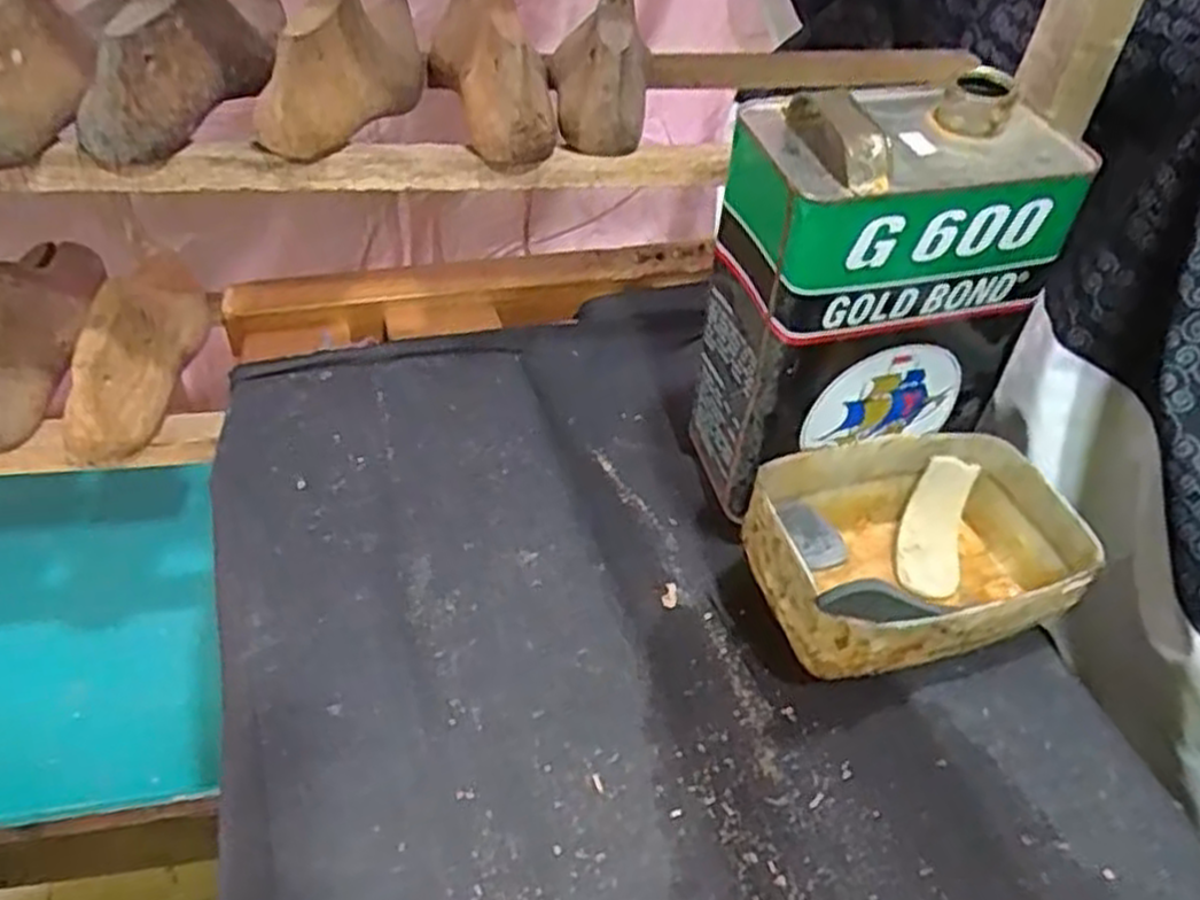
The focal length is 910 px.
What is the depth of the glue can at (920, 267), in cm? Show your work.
Edges: (741, 104), (741, 517)
True size ≈ 24.5 cm
Size in pixels = 517 - 104 = 413 px
Depth = focal length × true size / size in pixels = 910 × 24.5 / 413 = 54.0 cm
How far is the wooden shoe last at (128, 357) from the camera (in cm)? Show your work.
Edges: (181, 259), (75, 460)
True size ≈ 16.6 cm
Size in pixels = √((181 - 75)² + (460 - 259)²) = 227 px
Depth = focal length × true size / size in pixels = 910 × 16.6 / 227 = 66.5 cm
